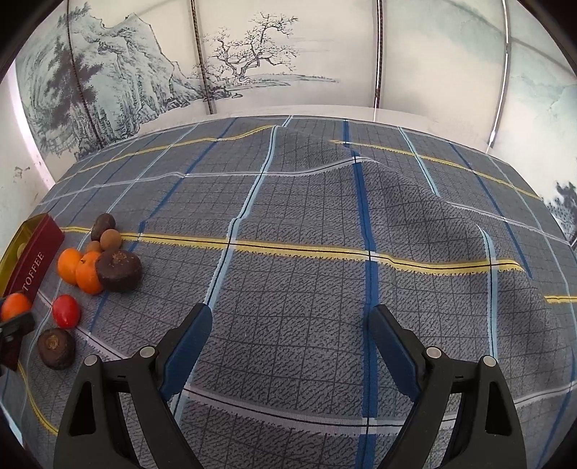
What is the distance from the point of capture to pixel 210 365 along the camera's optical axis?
0.11 meters

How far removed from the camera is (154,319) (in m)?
0.13

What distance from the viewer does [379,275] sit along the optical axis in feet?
0.47

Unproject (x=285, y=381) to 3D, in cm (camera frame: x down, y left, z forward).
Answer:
(7.3, 0.2, 10.2)

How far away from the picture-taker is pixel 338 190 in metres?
0.20

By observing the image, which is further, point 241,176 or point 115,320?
point 241,176

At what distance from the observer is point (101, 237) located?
16.0 cm

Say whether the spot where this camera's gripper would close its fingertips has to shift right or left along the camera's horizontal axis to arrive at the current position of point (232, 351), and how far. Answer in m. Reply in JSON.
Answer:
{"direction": "left", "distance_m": 0.034}

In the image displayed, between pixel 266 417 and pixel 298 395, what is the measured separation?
2.1 cm

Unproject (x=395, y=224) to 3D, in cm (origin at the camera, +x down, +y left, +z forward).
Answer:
(-1.7, -8.8, 17.0)

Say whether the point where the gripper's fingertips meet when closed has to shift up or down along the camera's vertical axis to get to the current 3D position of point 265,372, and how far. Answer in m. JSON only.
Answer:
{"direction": "down", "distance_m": 0.033}

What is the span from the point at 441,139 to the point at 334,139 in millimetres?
232

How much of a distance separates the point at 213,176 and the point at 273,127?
119 millimetres

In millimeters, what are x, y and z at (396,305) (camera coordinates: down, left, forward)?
(39, -68, 127)

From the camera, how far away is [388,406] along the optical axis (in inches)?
3.31

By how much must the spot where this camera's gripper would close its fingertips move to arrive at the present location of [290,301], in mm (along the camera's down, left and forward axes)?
(-2, 1, 6)

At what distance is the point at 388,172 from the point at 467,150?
0.30 metres

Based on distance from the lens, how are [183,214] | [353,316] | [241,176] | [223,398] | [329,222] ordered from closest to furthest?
1. [223,398]
2. [353,316]
3. [329,222]
4. [183,214]
5. [241,176]

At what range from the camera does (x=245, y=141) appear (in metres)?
0.30

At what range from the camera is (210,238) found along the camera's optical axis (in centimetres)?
17.4

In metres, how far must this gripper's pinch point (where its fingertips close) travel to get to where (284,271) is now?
0.03

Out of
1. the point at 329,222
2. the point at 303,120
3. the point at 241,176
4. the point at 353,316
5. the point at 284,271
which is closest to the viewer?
the point at 353,316

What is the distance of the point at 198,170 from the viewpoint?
25.6cm

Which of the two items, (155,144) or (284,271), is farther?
(155,144)

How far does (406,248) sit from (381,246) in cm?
2.1

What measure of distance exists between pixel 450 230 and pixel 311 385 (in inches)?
5.78

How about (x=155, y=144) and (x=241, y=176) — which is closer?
(x=241, y=176)
